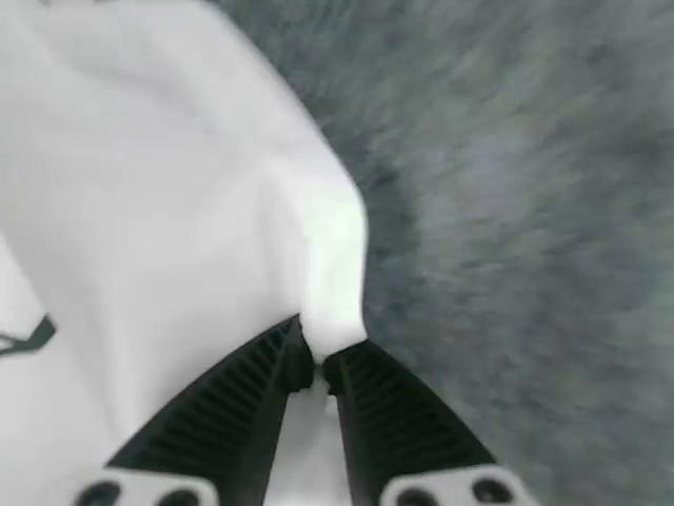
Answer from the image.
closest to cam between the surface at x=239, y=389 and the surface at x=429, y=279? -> the surface at x=239, y=389
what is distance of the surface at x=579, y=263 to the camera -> 0.143 m
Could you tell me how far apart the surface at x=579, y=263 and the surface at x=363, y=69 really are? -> 0.085 m
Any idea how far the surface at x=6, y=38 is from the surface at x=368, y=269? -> 0.107 m
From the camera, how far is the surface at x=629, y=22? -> 0.123 m
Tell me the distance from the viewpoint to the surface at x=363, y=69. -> 0.123 m
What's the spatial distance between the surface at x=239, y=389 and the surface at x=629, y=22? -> 0.133 m
